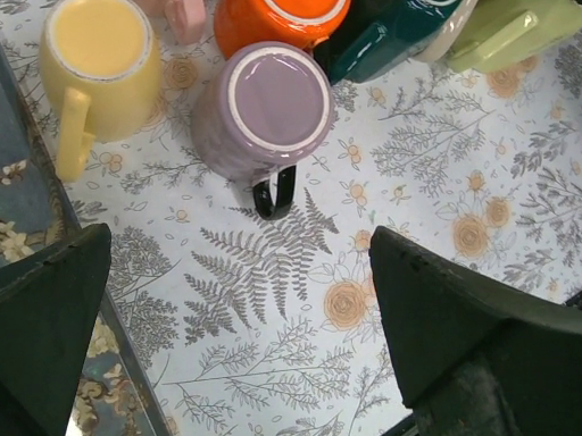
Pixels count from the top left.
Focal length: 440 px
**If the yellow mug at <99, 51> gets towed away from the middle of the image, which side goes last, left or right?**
Right.

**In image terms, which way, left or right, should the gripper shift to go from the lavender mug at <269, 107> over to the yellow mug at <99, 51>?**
Left.

